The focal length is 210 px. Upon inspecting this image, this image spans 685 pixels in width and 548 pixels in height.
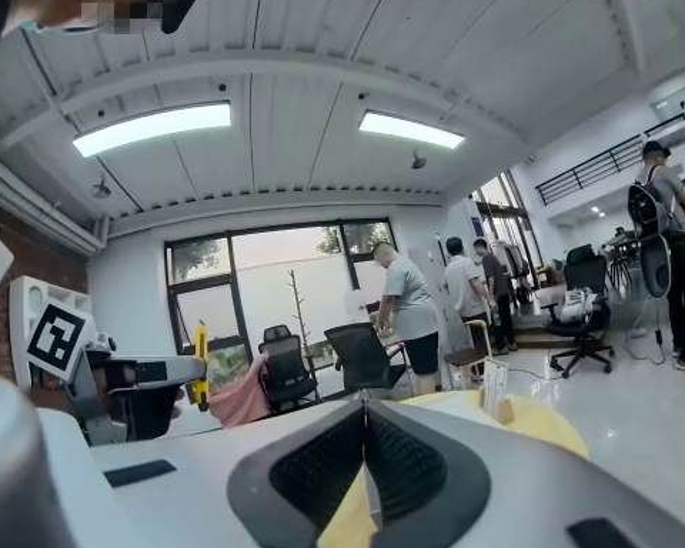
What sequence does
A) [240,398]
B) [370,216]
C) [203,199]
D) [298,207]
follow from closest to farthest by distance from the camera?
[240,398], [203,199], [298,207], [370,216]

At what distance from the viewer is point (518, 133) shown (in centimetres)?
218.7

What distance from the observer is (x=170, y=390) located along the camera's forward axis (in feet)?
0.57

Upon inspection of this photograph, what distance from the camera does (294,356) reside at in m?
2.49

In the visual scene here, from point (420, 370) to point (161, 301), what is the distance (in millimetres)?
3191

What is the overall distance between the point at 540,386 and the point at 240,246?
12.874 feet

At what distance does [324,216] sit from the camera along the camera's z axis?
3464 mm

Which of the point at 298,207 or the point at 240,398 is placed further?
the point at 298,207

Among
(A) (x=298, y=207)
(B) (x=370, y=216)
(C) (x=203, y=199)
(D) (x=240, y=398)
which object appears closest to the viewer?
(D) (x=240, y=398)

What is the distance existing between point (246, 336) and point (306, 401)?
1205 mm

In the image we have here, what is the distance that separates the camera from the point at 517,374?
1.66 m

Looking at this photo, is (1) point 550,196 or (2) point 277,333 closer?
(2) point 277,333

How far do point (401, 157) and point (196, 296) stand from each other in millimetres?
3422

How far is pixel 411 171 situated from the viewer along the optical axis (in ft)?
10.30

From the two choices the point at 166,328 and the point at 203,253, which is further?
the point at 203,253

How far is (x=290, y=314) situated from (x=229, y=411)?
154.1 cm

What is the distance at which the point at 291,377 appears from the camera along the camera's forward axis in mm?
2423

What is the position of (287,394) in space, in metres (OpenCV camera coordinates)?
(-0.604, 1.261, 2.056)

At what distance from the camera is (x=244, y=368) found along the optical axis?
2.68m

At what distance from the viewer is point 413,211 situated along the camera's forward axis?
3.81 metres

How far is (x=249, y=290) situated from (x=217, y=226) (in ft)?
3.35

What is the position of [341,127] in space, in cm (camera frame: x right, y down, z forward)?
(-3.1, -155.9, 210.7)

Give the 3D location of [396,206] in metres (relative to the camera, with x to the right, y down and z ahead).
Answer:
(0.934, -1.220, 3.721)
